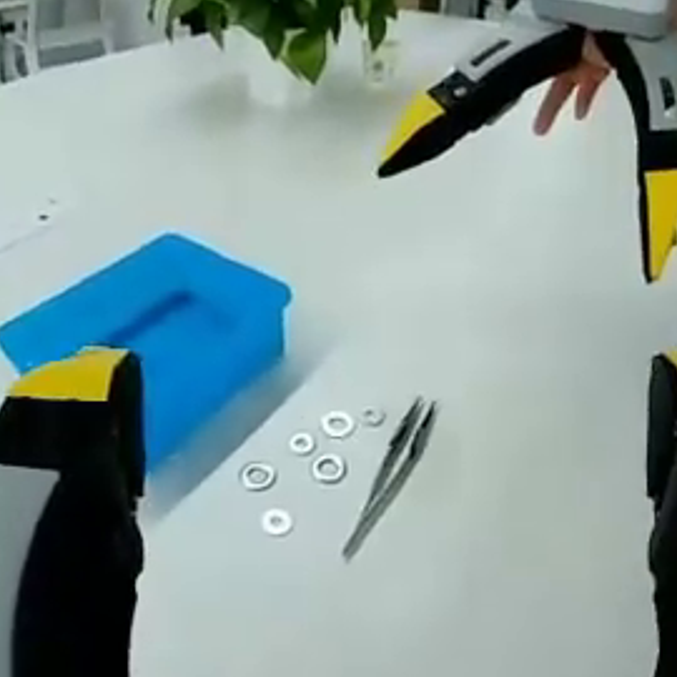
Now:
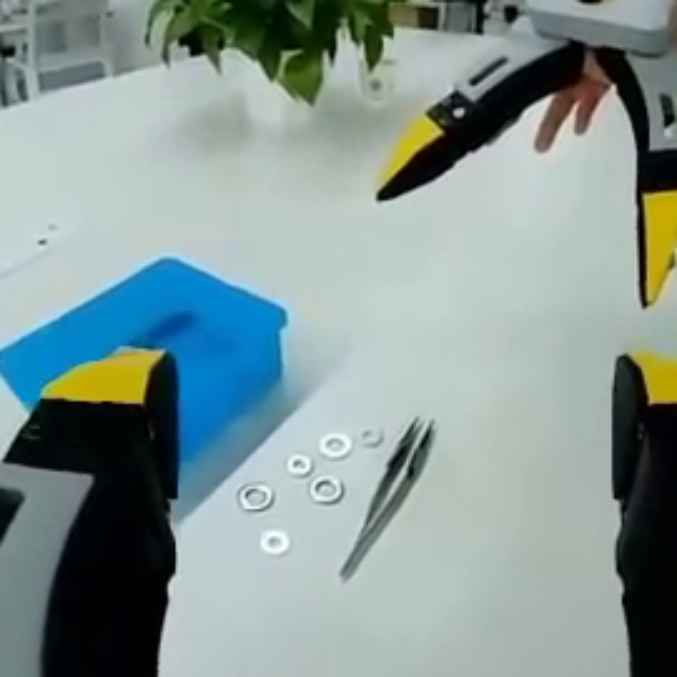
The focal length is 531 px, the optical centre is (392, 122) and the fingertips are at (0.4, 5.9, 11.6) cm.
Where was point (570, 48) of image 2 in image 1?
[570, 32]
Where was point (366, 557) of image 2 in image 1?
[368, 536]
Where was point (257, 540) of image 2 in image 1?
[258, 519]
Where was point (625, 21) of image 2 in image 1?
[625, 5]
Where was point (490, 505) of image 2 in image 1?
[492, 486]
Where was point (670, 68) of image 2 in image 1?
[669, 53]
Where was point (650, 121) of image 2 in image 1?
[650, 103]
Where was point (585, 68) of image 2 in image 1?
[585, 52]
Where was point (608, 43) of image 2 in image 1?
[608, 27]
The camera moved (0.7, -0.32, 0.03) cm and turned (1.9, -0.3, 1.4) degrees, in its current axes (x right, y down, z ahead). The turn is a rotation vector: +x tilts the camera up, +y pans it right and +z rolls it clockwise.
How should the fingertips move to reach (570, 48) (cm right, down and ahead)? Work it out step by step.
In image 1: (570, 32)
Lens distortion: too large to triangulate
Depth ≈ 26.9 cm
Right of the camera ≈ 9.5 cm
Down from the camera ≈ -3.9 cm
Offset = (right, down, depth) − fingertips = (9.5, -3.9, 26.9) − (0.4, 5.9, 11.6) = (9.1, -9.8, 15.3) cm
Is that point where the fingertips would close? no
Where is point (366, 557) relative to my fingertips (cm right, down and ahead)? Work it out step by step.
In image 1: (368, 536)
Lens distortion: too large to triangulate
Depth ≈ 19.7 cm
Right of the camera ≈ -1.3 cm
Down from the camera ≈ 21.6 cm
Offset = (right, down, depth) − fingertips = (-1.3, 21.6, 19.7) − (0.4, 5.9, 11.6) = (-1.7, 15.7, 8.1) cm
Is that point where the fingertips would close? no
